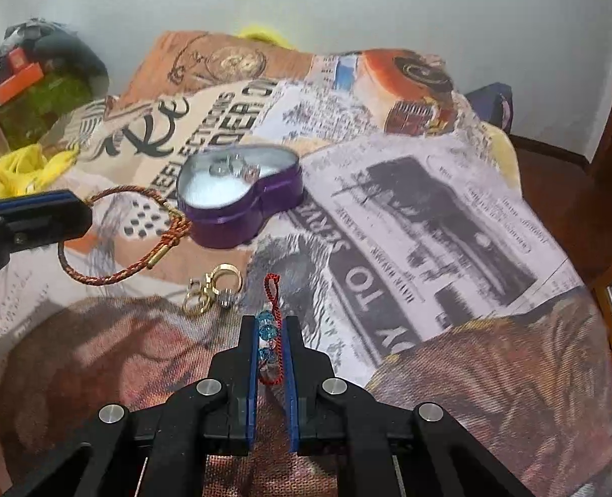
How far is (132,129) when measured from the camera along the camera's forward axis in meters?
0.33

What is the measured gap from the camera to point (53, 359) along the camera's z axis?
0.418 feet

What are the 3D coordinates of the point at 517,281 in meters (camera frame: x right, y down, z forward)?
(0.144, 0.021, 0.174)

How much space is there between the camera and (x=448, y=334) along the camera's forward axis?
149mm

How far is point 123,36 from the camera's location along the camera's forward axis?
1.13 m

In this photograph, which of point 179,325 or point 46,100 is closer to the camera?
point 179,325

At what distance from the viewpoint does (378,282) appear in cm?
17.7

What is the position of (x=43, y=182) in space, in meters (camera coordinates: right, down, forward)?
(-0.491, -0.131, 0.425)

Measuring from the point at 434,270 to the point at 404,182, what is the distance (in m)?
0.10

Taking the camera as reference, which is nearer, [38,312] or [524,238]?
[38,312]

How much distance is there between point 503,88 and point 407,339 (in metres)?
1.43

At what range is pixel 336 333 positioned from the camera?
16.0 centimetres

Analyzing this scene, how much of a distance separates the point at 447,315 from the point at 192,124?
0.35 metres

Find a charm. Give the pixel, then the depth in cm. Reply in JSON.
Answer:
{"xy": [213, 290], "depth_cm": 18.5}

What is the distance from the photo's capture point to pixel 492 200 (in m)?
0.24

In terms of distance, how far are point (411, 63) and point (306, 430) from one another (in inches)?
30.61

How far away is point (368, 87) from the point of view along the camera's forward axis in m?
0.56

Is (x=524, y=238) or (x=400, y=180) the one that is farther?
(x=400, y=180)
